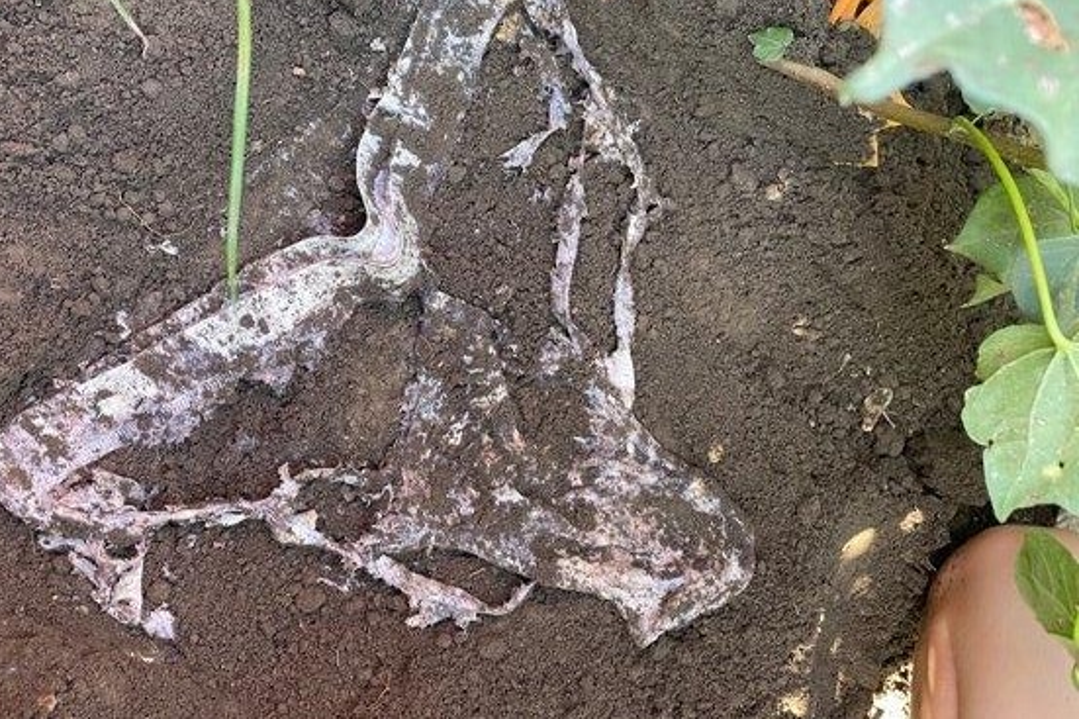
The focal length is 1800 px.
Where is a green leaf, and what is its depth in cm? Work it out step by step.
Position in the image: (1003, 230)
Endpoints: (954, 253), (1054, 198)
Size in the image = sqrt((1054 - 954)**2 + (253 - 198)**2) = 114 px
Actual size ~ 4.6 cm
Distance from the camera = focal length * actual size / size in the image = 1800 * 4.6 / 114 = 72.6 cm
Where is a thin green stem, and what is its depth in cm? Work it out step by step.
Position in the image: (1023, 230)
Endpoints: (964, 118), (1068, 347)
Size in the image = sqrt((1068 - 964)**2 + (347 - 118)**2) = 252 px
Actual size ~ 10.0 cm
Distance from the camera = focal length * actual size / size in the image = 1800 * 10.0 / 252 = 71.4 cm
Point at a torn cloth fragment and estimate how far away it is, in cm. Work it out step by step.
Position in the image: (451, 388)
Endpoints: (98, 588), (651, 194)
Size in the image = sqrt((651 - 98)**2 + (588 - 194)**2) = 679 px
Actual size ~ 29.6 cm
Distance from the camera = focal length * actual size / size in the image = 1800 * 29.6 / 679 = 78.5 cm
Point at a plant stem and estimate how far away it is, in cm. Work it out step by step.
Position in the image: (909, 114)
Endpoints: (762, 63), (1042, 163)
Size in the image = sqrt((1042 - 762)**2 + (163 - 63)**2) = 297 px
Actual size ~ 12.8 cm
Distance from the camera = focal length * actual size / size in the image = 1800 * 12.8 / 297 = 77.6 cm
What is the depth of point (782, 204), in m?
0.809
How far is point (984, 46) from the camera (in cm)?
49.2
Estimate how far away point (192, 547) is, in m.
0.764
